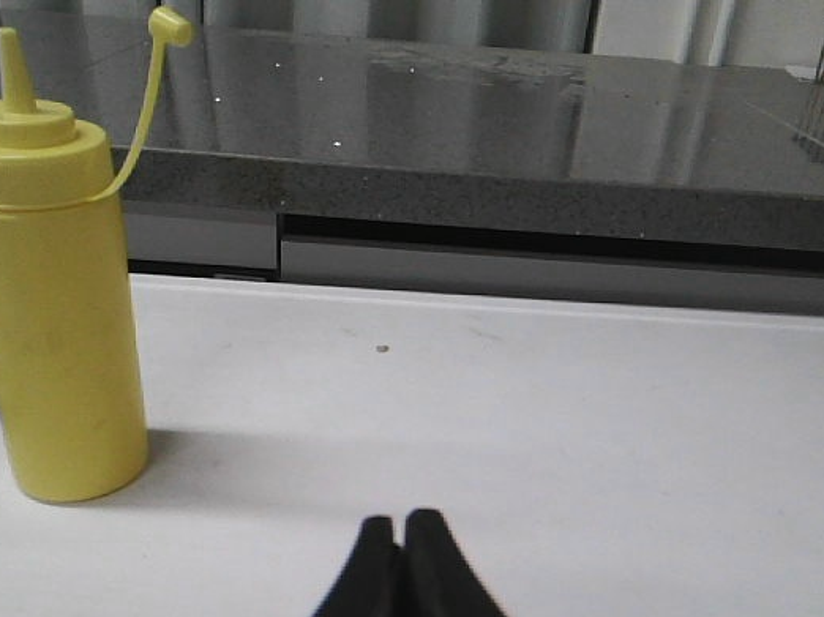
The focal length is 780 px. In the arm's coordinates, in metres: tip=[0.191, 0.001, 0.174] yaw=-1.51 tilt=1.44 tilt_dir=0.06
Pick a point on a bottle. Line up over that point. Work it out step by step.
Bottle: pixel (51, 302)
Spot straight below the gripper: below the image
Gap right in the image: about -0.142 m
Gap up in the image: about 0.198 m
Image right, in the arm's axes = (cos(yaw), sin(yaw)) = (cos(-1.51), sin(-1.51)) = (0.061, -0.998)
Image up, in the arm's axes = (-sin(yaw), cos(yaw)) = (0.998, 0.061)
Move = gap right * image right + gap up * image up = -0.142 * (0.061, -0.998) + 0.198 * (0.998, 0.061) = (0.189, 0.154) m
Target = tip + move = (0.191, 0.001) + (0.189, 0.154) = (0.380, 0.155) m
Length of the move = sqrt(0.189^2 + 0.154^2) = 0.244 m
Lined up already (within 0.02 m)? 0.244 >= 0.02, so no
